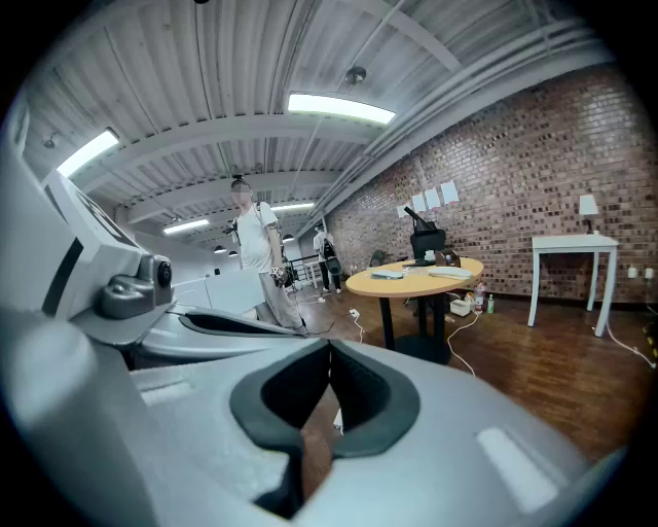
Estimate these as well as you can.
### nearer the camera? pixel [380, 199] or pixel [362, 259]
pixel [380, 199]

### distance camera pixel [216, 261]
15.0ft

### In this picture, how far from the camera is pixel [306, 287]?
16.0ft

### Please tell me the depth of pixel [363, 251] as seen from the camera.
13.2ft

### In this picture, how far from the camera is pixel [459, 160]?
4.9ft

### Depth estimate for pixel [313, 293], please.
13.2ft

